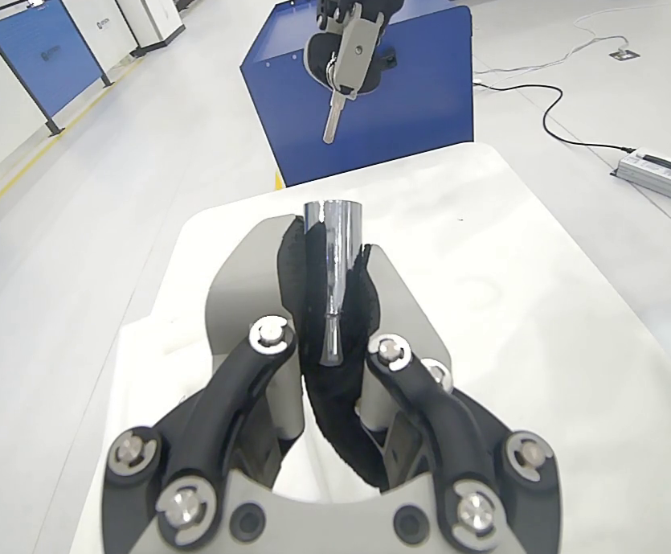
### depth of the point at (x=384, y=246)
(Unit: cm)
approx. 55.9 cm

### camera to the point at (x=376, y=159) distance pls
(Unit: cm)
approx. 77.4 cm

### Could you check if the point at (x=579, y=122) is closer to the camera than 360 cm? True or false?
true

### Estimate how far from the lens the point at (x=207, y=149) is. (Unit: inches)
approx. 96.9 in

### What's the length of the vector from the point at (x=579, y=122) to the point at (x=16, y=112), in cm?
approx. 444.3 cm

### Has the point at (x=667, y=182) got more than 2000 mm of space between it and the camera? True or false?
false

